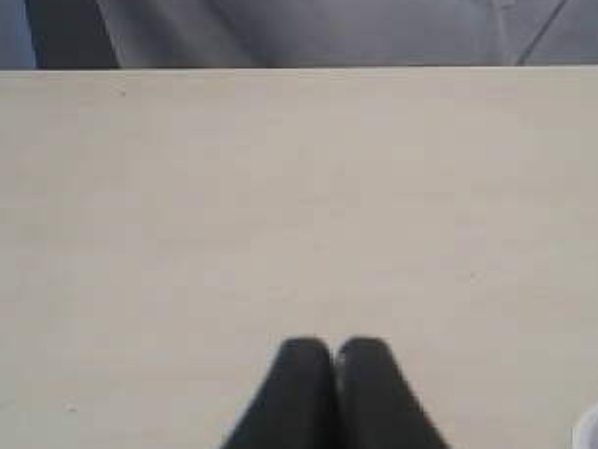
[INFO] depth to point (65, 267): 49 centimeters.
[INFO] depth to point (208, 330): 44 centimeters.
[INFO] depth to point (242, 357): 42 centimeters.
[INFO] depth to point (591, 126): 59 centimeters.
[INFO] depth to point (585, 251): 48 centimeters.
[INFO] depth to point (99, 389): 41 centimeters.
